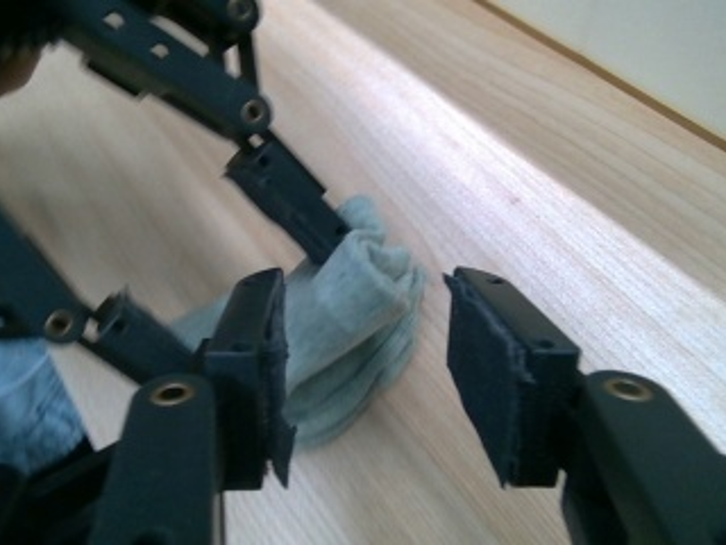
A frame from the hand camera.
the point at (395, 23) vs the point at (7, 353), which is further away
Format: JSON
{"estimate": "point at (7, 353)"}
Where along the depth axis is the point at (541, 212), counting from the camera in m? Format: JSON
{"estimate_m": 0.169}
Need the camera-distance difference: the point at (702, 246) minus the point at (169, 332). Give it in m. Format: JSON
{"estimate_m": 0.050}
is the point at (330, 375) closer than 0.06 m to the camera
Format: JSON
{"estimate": false}
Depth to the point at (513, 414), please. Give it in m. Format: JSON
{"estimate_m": 0.072}
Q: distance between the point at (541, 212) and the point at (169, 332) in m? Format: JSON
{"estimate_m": 0.124}
